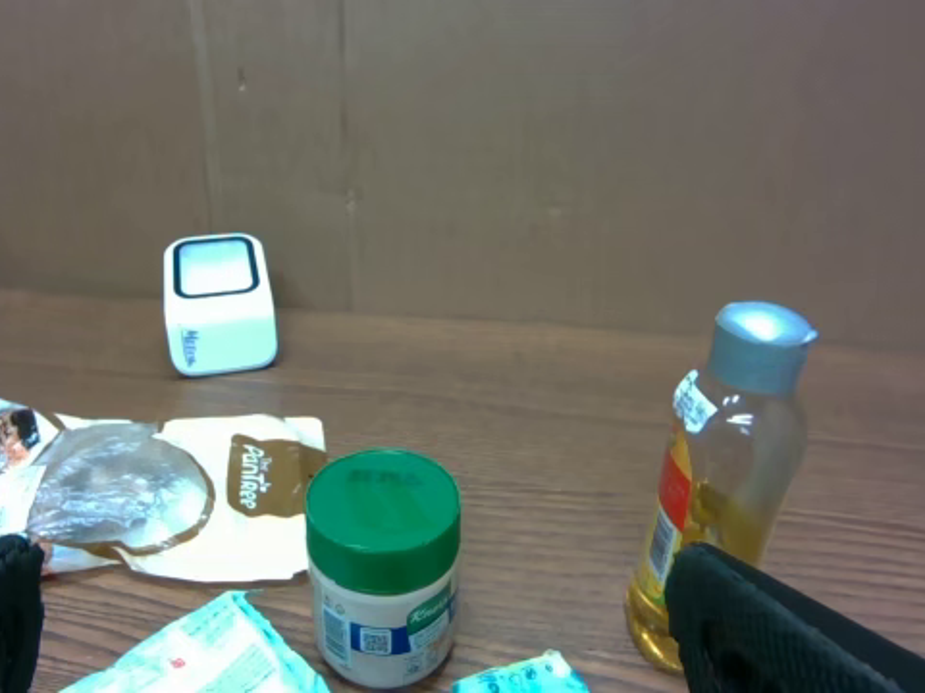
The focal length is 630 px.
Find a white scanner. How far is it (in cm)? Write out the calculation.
Pixel: (218, 295)
Edges: (163, 310), (271, 298)
Apparent size = √((271 − 163)² + (310 − 298)²) = 109 px
True size ≈ 8.8 cm
Distance from the camera = focal length × true size ÷ apparent size = 630 × 8.8 ÷ 109 = 50.9 cm
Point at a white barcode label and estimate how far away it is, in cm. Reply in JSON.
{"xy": [694, 407], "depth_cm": 24.4}
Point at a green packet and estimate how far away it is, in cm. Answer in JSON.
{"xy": [218, 651], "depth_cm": 26.2}
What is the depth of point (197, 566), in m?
0.326
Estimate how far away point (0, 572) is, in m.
0.084
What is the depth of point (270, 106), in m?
0.586
